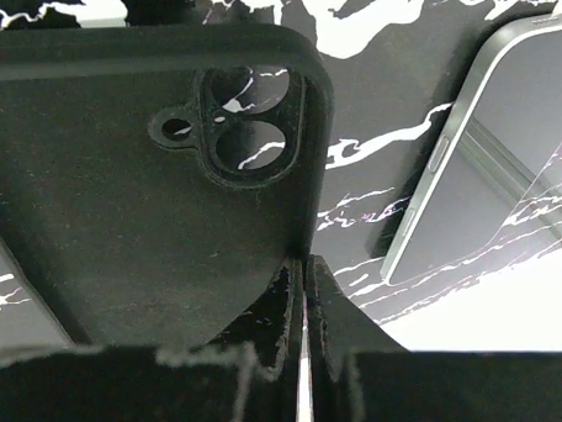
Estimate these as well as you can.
> farther from camera: pixel [445, 190] or pixel [553, 412]?
Probably pixel [445, 190].
> Let me know the depth of pixel [247, 54]. Give it in inches.
Pixel [247, 54] sits about 3.4 in away.
> Give me the depth of pixel [530, 16]. Give it in inches.
It's 5.5 in away.
